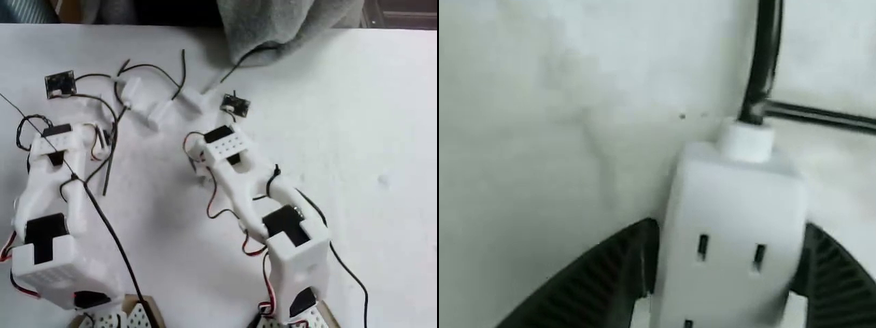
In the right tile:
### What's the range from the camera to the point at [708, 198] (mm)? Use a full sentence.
The image puts the point at [708, 198] at a depth of 117 millimetres.

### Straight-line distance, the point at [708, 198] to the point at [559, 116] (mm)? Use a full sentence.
The real-world distance between the point at [708, 198] and the point at [559, 116] is approximately 50 millimetres.

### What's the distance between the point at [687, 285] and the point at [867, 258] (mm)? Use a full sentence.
The real-world distance between the point at [687, 285] and the point at [867, 258] is approximately 56 millimetres.

